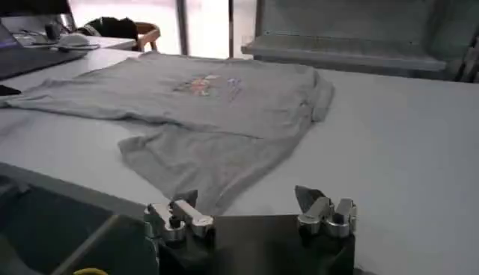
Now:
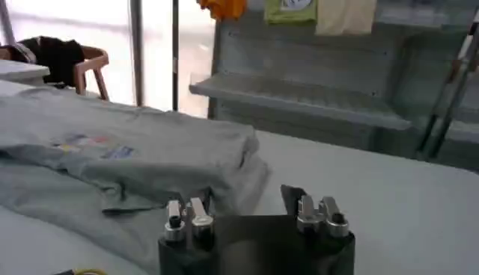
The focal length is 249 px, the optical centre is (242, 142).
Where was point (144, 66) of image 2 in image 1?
[189, 35]
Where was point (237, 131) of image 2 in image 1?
[303, 69]
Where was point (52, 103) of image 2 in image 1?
[166, 60]
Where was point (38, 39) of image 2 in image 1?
[100, 19]
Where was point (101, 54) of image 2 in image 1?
[153, 28]
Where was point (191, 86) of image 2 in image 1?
[242, 47]
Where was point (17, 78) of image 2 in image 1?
[122, 47]
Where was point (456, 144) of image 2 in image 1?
out of view
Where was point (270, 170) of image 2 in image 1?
[334, 88]
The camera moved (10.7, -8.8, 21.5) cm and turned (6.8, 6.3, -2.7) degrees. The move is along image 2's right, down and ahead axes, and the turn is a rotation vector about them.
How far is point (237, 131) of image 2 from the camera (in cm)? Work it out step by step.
Same point in image 1: (303, 69)
Lens distortion: small
With the camera's turn undone = (303, 69) rotated by (-6.8, -6.3, 2.7) degrees = (276, 103)
Disparity in x = 276 - 237 = 39 px
Pixels from centre = 276 - 242 = 34 px
Depth = (focal length * move right - pixels from centre * move ahead) / disparity = (249 * 10.7 - 34 * 21.5) / 39 = (2664.3 - 731) / 39 = 1933.3 / 39 = 49.6 cm
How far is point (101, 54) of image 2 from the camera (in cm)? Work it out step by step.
Same point in image 1: (153, 28)
Lens distortion: small
With the camera's turn undone = (153, 28) rotated by (-6.8, -6.3, 2.7) degrees = (131, 53)
Disparity in x = 131 - 101 = 30 px
Pixels from centre = 131 - 242 = -111 px
Depth = (focal length * move right - pixels from centre * move ahead) / disparity = (249 * 10.7 - (-111) * 21.5) / 30 = (2664.3 - (-2386.5)) / 30 = 5050.8 / 30 = 168.4 cm
